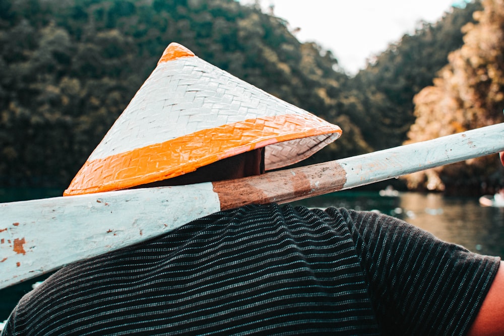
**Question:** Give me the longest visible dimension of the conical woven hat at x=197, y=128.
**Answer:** 0.390 m

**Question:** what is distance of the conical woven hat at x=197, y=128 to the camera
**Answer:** 0.852 m

